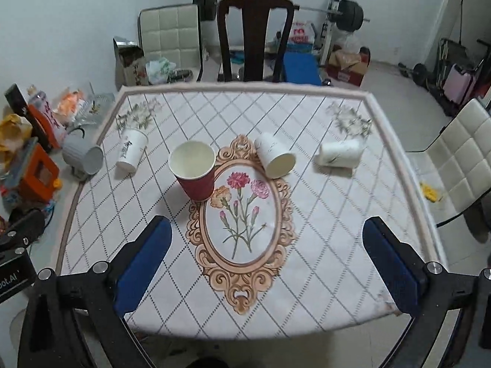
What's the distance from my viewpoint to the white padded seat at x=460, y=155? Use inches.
32.1 in
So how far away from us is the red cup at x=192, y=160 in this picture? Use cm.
41.1 cm
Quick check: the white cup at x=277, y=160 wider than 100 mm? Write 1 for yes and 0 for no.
0
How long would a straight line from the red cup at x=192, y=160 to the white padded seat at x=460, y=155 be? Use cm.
113.6 cm
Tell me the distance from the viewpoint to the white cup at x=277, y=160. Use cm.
48.2 cm
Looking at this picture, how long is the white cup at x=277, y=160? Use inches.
4.1 in
